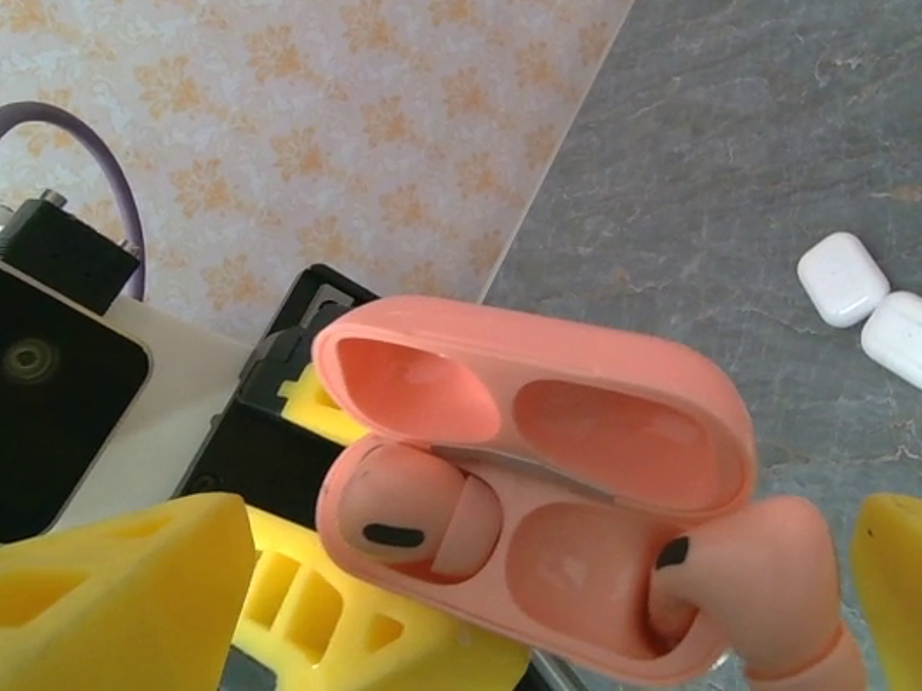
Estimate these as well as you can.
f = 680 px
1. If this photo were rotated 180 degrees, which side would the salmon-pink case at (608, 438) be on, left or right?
left
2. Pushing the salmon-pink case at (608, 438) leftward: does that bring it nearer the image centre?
yes
